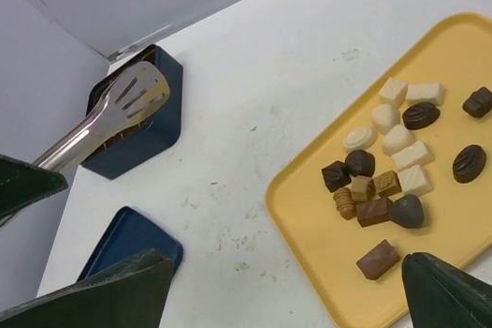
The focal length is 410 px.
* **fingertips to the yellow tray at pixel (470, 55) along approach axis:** 30.1 cm
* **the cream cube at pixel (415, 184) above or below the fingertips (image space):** above
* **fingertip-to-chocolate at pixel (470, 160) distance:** 27.0 cm
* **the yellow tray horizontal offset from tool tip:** 18.5 cm right
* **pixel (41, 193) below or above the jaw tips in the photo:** above
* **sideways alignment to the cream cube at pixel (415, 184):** 11.8 cm right
